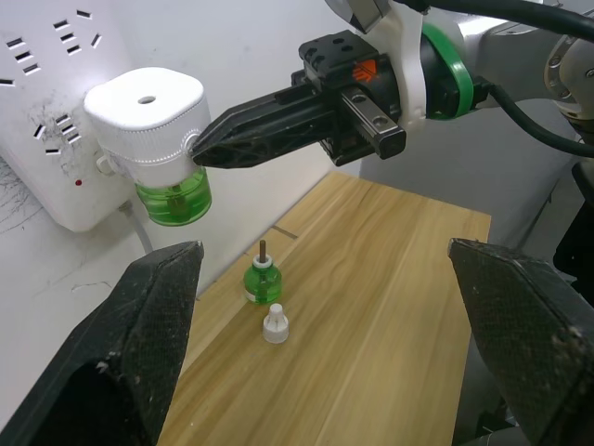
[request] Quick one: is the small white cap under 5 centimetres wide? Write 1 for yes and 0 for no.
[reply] 1
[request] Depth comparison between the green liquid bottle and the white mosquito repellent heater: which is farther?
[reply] The green liquid bottle.
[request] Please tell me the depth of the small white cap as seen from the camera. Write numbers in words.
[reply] Thirty-eight centimetres.
